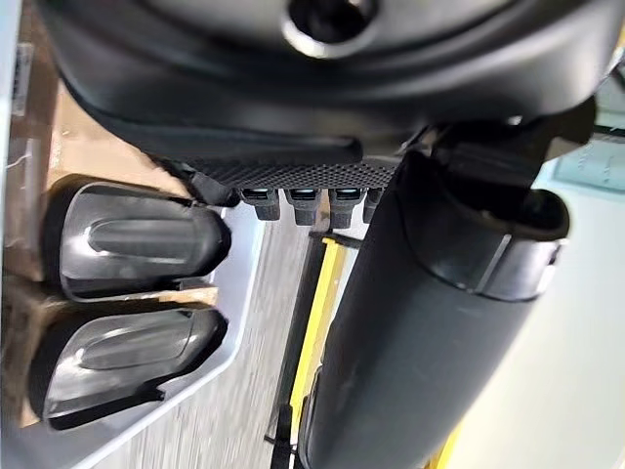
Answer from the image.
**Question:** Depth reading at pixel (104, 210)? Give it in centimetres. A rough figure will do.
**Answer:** approximately 34 centimetres

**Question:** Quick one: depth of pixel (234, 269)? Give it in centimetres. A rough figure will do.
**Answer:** approximately 59 centimetres

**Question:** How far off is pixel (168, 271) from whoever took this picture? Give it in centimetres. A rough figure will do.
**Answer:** approximately 44 centimetres

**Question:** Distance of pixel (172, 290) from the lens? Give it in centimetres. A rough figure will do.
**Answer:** approximately 45 centimetres

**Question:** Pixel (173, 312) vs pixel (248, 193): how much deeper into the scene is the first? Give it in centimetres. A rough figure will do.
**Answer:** approximately 28 centimetres

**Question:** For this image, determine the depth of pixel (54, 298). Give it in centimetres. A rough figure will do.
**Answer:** approximately 32 centimetres

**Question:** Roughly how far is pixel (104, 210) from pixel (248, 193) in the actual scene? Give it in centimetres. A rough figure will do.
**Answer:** approximately 30 centimetres

